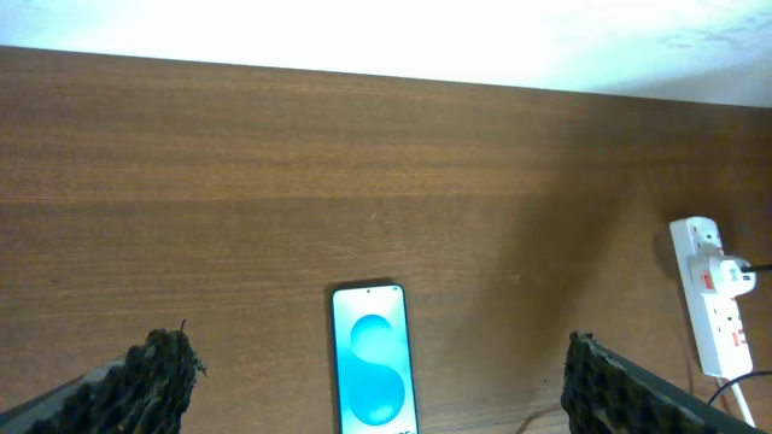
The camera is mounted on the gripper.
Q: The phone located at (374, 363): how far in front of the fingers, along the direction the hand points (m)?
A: Around 0.209 metres
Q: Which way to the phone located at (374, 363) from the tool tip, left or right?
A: Left
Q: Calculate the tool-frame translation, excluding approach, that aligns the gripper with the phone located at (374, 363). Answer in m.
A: Left: 0.012 metres, down: 0.223 metres
